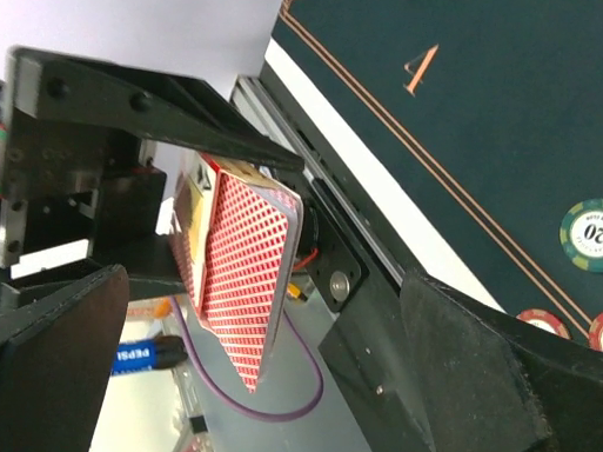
Question: Distance of the spot at (400, 360) relative to the spot at (138, 99)?
(A) 5.4 centimeters (B) 9.9 centimeters (C) 33.0 centimeters (D) 18.0 centimeters
Answer: C

Question: i need the depth for the spot at (207, 221)
(A) 8.6 centimeters (B) 18.5 centimeters (C) 1.9 centimeters (D) 4.0 centimeters
Answer: B

Question: Tell me the distance from the camera to the spot at (95, 227).
(A) 22.6 centimeters (B) 42.5 centimeters
Answer: A

Question: how much further is the spot at (516, 296) than the spot at (138, 99) from the cam
(A) 23.7 centimeters (B) 14.2 centimeters
Answer: B

Question: Estimate, in the real 3D scene, the distance from the spot at (85, 98) to the spot at (207, 221).
(A) 10.9 centimeters (B) 6.7 centimeters
Answer: B

Question: For this image, determine the depth of the spot at (85, 98).
(A) 17.2 centimeters (B) 37.7 centimeters (C) 82.7 centimeters (D) 181.5 centimeters
Answer: A

Question: Quick sanity check: the spot at (400, 360) more than 100 centimeters out from the camera?
(A) Yes (B) No
Answer: B

